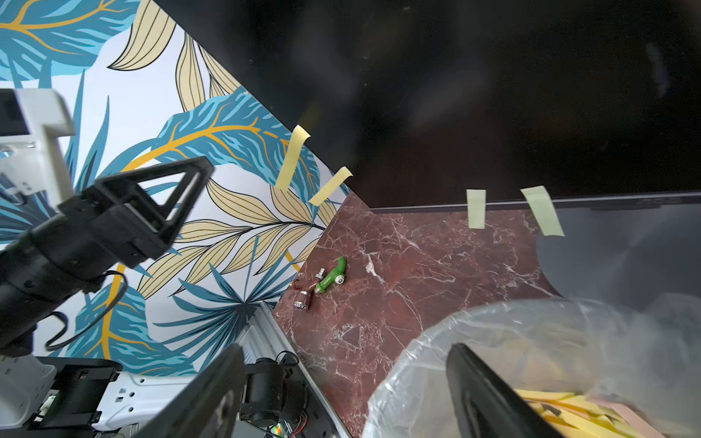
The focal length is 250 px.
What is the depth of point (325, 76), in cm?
21.4
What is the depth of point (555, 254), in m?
0.374
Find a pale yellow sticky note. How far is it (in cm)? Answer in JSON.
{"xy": [536, 195], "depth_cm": 25.7}
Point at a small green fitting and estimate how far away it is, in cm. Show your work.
Position in the image: (334, 277)
Endpoints: (321, 293), (346, 263)
Size in pixels = √((346 - 321)² + (293 - 263)²) = 39 px
Physical size ≈ 9.3 cm
Distance from the camera = focal length × physical size / size in pixels = 250 × 9.3 / 39 = 59.6 cm
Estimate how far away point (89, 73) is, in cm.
43.8
